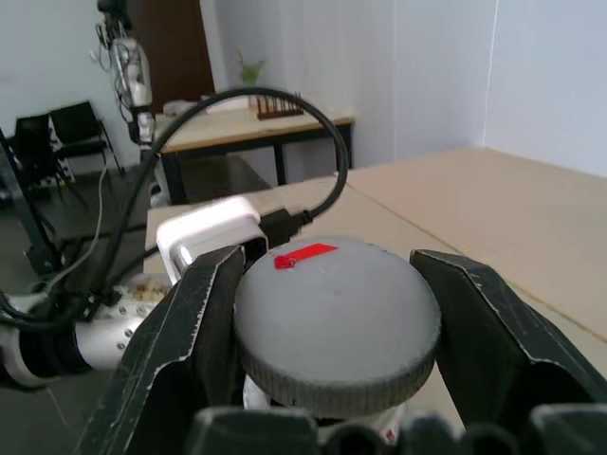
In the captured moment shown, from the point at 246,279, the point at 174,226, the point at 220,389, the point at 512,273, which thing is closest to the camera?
the point at 220,389

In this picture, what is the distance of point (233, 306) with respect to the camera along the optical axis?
0.084 metres

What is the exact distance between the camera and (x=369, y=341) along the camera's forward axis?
73 mm

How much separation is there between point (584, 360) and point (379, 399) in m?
0.034

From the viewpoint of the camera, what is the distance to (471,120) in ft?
2.814

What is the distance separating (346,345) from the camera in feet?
0.238

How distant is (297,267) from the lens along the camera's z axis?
0.298ft

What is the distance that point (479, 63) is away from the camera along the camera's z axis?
2.652ft

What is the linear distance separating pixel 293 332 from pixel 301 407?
14 millimetres

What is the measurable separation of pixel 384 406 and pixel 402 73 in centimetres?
109.9

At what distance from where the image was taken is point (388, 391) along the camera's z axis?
6.8cm

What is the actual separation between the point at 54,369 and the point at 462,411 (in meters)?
0.278

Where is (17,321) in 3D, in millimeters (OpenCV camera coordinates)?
(-183, 62, 242)

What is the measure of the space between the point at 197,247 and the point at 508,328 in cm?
12.1

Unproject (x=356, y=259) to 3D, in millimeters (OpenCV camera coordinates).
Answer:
(15, 8, 94)

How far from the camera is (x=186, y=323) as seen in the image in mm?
63

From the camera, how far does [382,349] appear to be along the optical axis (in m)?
0.072

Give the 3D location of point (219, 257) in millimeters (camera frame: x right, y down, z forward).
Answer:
(-18, 7, 86)

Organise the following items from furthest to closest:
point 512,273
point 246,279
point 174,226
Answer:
point 512,273 → point 174,226 → point 246,279

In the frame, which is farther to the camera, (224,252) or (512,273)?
(512,273)

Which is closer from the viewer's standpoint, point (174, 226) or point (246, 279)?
point (246, 279)

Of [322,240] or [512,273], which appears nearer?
[322,240]

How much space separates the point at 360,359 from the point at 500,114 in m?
0.879
